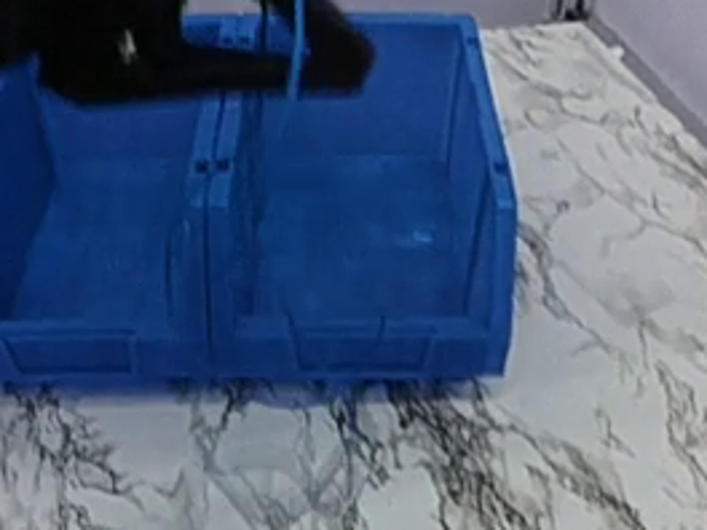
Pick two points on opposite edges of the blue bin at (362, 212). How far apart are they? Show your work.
True size: about 14.8 cm
Edge pixels: (210, 199), (515, 199)
Size in the image = 515 - 210 = 305 px
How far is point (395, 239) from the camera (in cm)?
58.4
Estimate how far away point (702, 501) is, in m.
0.47
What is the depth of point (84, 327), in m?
0.46
